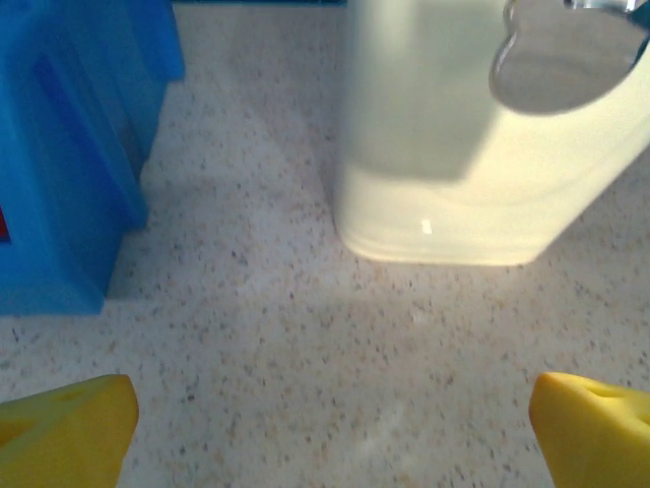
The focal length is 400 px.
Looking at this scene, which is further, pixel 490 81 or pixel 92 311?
pixel 92 311

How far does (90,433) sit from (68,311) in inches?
4.05

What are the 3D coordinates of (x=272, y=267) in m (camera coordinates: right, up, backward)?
(-0.027, -0.010, -0.204)

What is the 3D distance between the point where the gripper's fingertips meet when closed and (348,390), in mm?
83

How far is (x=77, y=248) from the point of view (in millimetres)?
157

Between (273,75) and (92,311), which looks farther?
(273,75)

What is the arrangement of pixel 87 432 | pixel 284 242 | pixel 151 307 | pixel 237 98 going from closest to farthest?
1. pixel 87 432
2. pixel 151 307
3. pixel 284 242
4. pixel 237 98

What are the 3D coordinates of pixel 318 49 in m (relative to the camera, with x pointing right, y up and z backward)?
(-0.007, 0.163, -0.324)

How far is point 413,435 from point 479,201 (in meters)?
0.101

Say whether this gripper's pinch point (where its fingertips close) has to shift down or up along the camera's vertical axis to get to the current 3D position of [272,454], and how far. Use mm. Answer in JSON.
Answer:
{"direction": "down", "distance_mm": 47}

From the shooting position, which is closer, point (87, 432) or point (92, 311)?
point (87, 432)

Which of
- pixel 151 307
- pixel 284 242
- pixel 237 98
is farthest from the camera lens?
pixel 237 98

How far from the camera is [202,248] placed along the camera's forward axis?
0.683 feet

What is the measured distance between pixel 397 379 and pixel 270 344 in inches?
2.31

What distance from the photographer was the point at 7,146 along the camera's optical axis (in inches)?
4.59

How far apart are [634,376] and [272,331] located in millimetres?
168

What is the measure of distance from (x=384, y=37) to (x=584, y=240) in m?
0.180

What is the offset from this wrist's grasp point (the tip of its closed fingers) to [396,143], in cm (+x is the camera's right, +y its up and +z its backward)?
(2.5, 7.3, -5.5)

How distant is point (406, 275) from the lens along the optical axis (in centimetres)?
20.5

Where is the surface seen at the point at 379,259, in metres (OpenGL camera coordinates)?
(0.028, -0.006, -0.209)

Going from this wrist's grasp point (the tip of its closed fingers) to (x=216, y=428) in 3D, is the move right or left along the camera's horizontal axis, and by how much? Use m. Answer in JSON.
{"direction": "left", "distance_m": 0.046}

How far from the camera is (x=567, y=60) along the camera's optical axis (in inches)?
4.64

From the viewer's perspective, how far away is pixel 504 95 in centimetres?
12.8

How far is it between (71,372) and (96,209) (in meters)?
0.071

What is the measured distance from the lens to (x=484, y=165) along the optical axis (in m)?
0.153

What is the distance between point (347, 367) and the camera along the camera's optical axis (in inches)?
6.95

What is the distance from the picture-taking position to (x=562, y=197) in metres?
0.168
